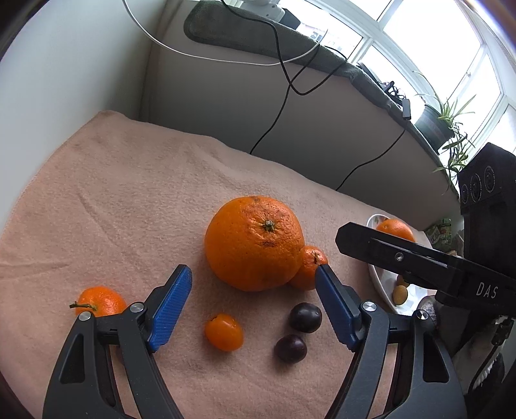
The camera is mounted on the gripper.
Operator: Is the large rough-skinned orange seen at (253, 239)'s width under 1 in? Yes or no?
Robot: no
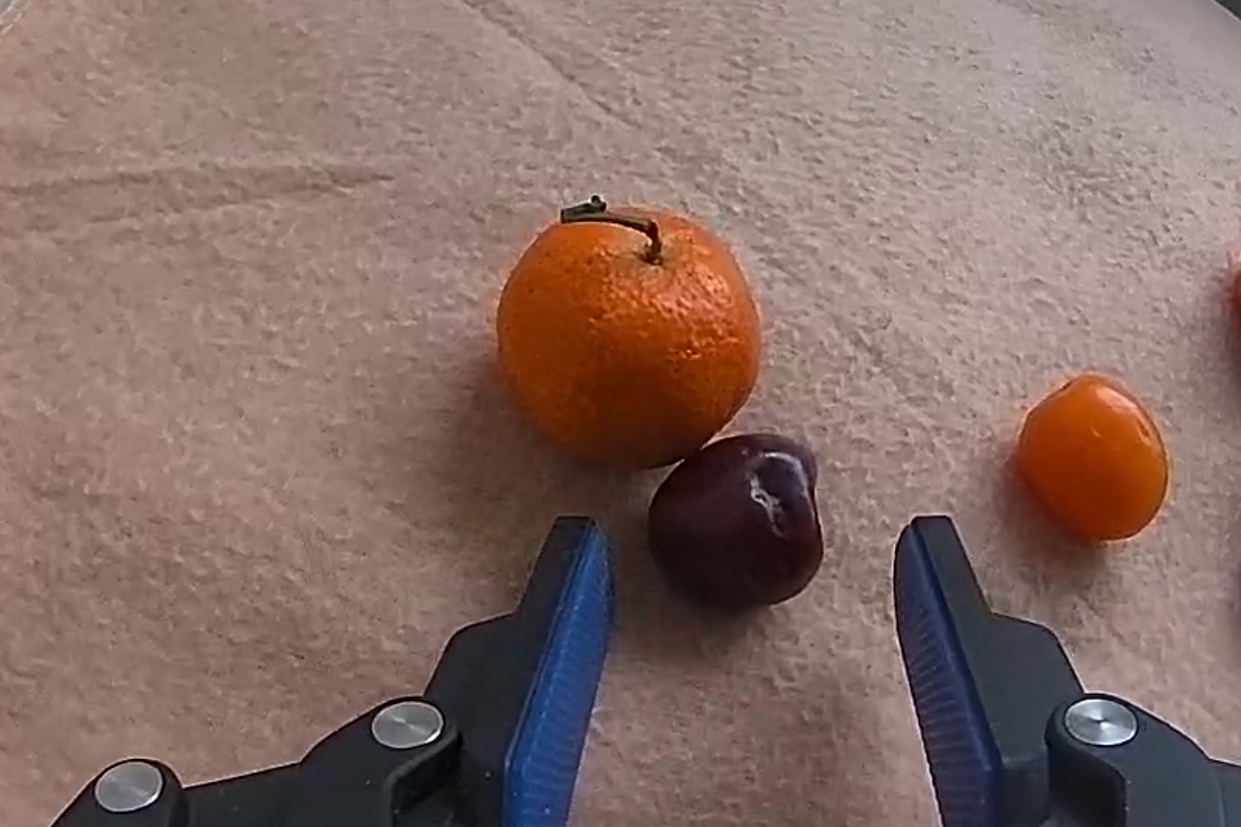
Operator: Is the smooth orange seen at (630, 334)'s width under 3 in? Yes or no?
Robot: yes
